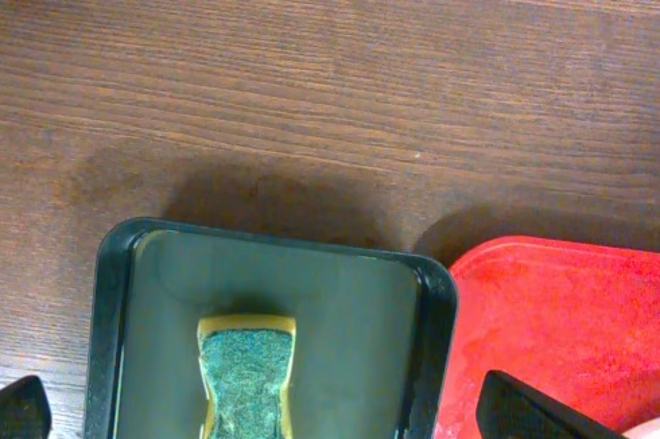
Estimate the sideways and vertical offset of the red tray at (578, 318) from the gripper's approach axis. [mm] right by 190, down by 85
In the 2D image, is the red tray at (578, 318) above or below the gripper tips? above
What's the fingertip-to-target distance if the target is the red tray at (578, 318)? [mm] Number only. 255
